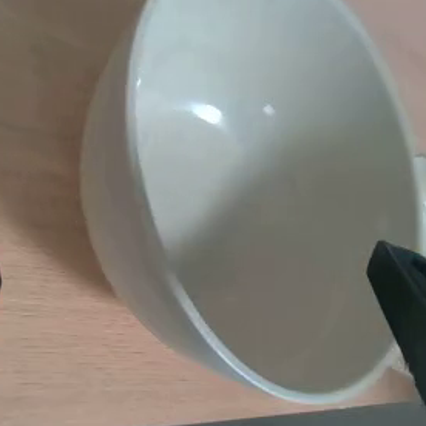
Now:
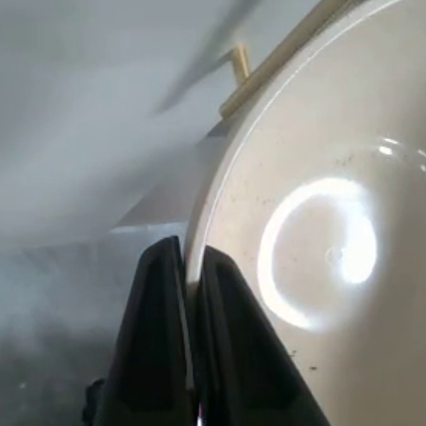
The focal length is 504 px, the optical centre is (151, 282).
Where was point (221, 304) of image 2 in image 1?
on the gripper
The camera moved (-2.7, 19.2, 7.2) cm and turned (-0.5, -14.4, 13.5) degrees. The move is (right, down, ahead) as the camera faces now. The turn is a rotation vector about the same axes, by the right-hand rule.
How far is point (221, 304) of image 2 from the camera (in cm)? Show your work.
Match in image 1: it moves with the camera, so can't triangulate
Estimated depth ≈ 10.3 cm
